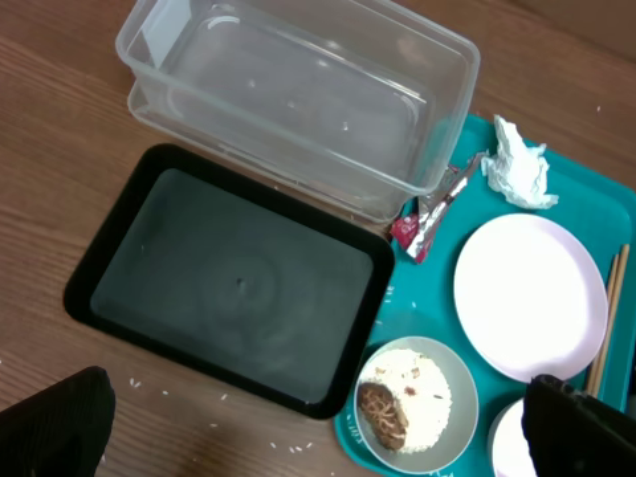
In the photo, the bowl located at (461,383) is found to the right of the gripper.
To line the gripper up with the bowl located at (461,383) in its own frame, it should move 0.141 meters right and 0.244 meters down.
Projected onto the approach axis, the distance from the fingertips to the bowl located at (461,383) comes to 0.250 meters.
